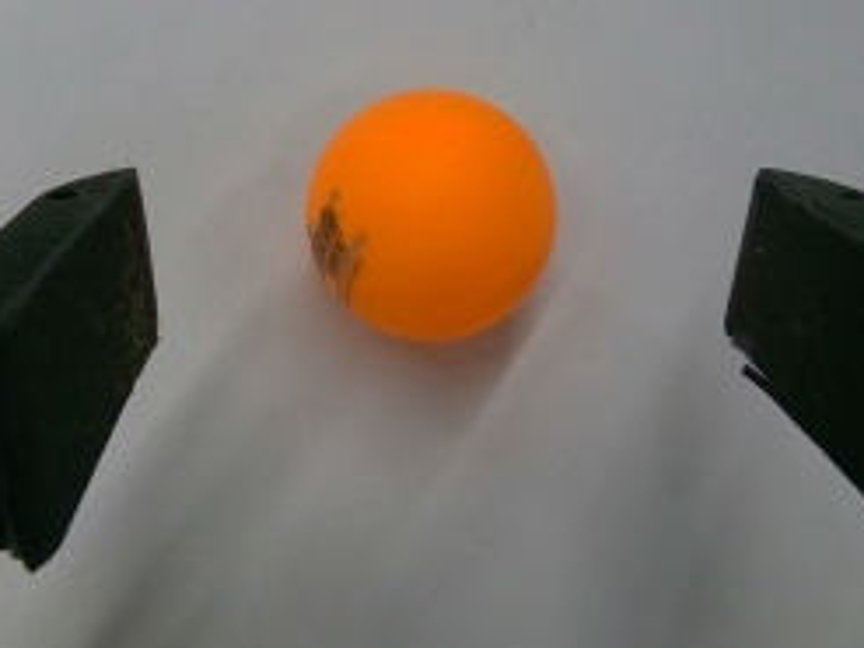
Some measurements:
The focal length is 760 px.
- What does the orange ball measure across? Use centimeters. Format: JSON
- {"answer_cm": 3.7}
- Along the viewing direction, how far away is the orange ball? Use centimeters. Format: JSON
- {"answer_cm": 10.5}
